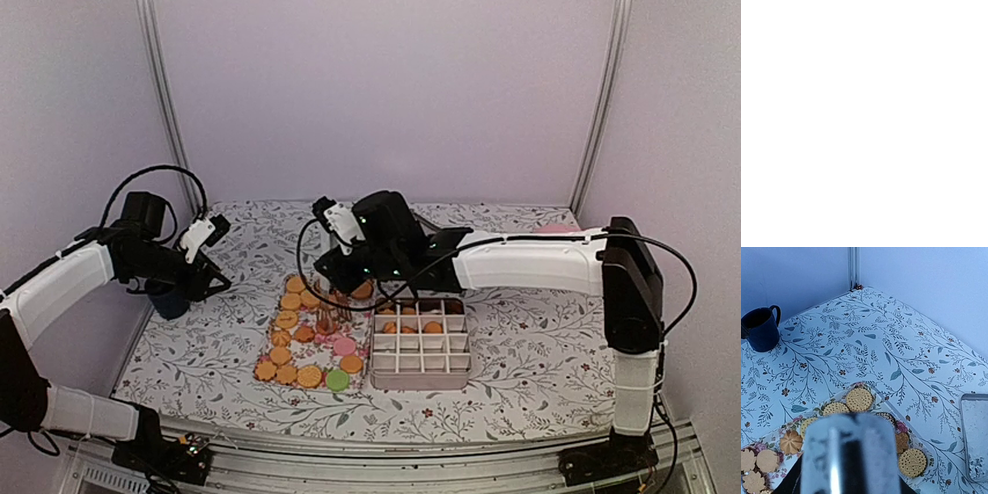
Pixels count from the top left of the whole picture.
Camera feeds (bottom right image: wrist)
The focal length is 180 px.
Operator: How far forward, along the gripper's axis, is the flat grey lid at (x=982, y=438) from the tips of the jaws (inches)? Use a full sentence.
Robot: Moving straight along its axis, the tool tip reaches the level of the flat grey lid at (x=982, y=438) after 4.0 inches.
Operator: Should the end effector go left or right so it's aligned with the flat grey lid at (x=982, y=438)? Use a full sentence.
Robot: With respect to the fingers, the flat grey lid at (x=982, y=438) is located on the right.
